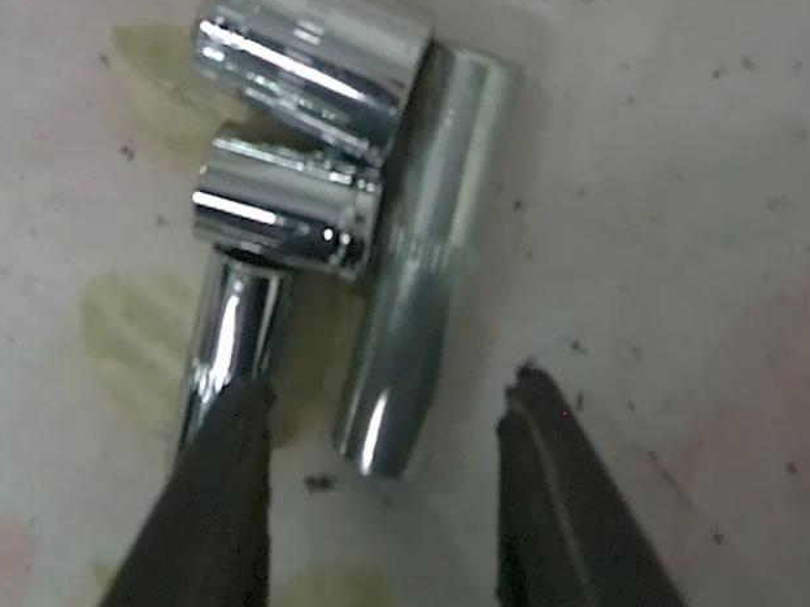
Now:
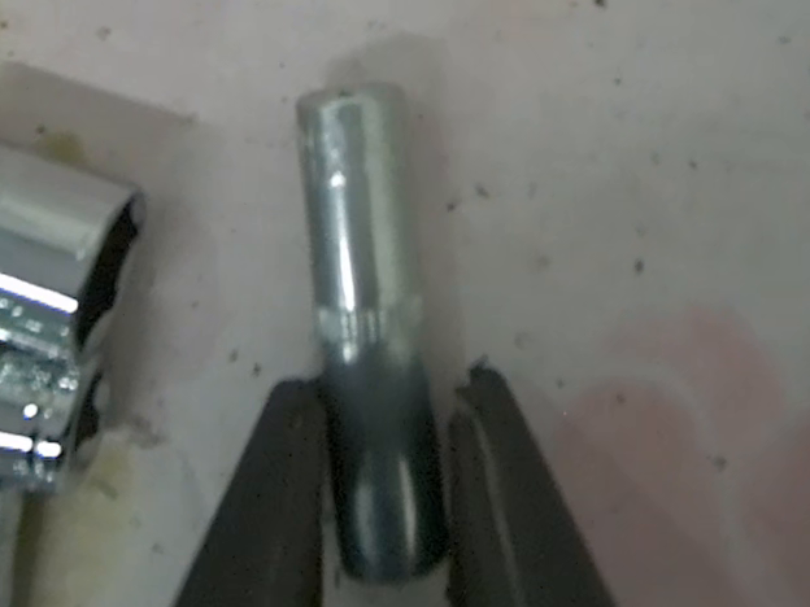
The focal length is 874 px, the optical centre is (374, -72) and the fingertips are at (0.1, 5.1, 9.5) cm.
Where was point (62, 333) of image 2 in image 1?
[378, 139]
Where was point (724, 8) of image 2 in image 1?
out of view
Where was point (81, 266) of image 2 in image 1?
[405, 77]
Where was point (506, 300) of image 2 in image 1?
[763, 165]
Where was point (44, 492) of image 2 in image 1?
[329, 286]
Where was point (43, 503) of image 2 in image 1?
[311, 303]
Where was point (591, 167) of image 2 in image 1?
out of view
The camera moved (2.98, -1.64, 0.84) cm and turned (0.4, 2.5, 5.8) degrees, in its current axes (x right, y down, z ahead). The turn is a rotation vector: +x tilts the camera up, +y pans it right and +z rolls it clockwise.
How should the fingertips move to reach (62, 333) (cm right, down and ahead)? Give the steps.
Same point in image 1: (378, 139)
Lens distortion: small
Without the rotation = (378, 139) rotated by (-0.4, -2.5, -5.8) degrees = (362, 146)
Parallax in x = 362 - 62 = 300 px
Pixels from centre = 362 - 374 = -12 px
Depth = (focal length * move right - pixels from centre * move ahead) / parallax = (874 * 2.98 - (-12) * 0.84) / 300 = (2604.52 - (-10.08)) / 300 = 2614.6 / 300 = 8.7 cm
Right of the camera ~ -3.1 cm
Down from the camera ~ 3.8 cm
Offset = (right, down, depth) - fingertips = (-3.1, 3.8, 8.7) - (0.1, 5.1, 9.5) = (-3.2, -1.3, -0.8) cm
Between the fingers? maybe
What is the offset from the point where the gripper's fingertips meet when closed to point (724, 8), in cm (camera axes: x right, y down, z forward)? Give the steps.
Same point in image 1: out of view, so can't triangulate
Depth by eye ~ 9.9 cm
Right of the camera = (x - centre x) * depth / focal length = (724 - 374) * 9.9 / 874 = 4.0 cm
Down from the camera = (y - centre y) * depth / focal length = (8 - (-72)) * 9.9 / 874 = 0.9 cm
Offset = (right, down, depth) - fingertips = (4.0, 0.9, 9.9) - (0.1, 5.1, 9.5) = (3.9, -4.2, 0.4) cm
Between the fingers? no
